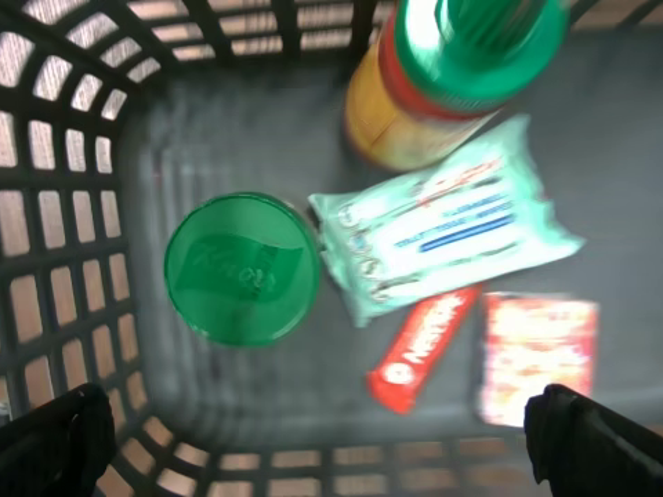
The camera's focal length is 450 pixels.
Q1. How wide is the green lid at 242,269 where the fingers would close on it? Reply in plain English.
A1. 6.5 centimeters wide.

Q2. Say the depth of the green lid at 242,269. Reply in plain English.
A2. Approximately 18.5 centimeters.

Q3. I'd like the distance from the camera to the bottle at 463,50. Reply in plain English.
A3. That's 10.6 centimeters.

